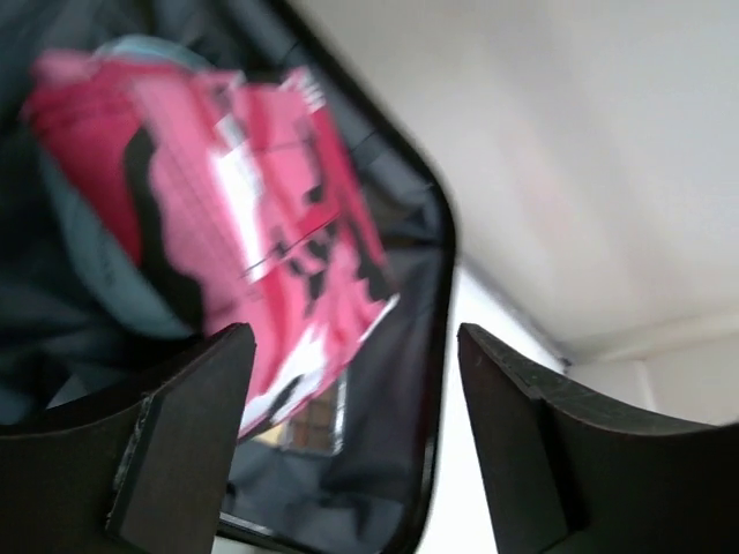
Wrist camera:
How far are the fingers' ends from the garment at pixel column 267, row 196 in cm? Roughly is fine.
=> 17
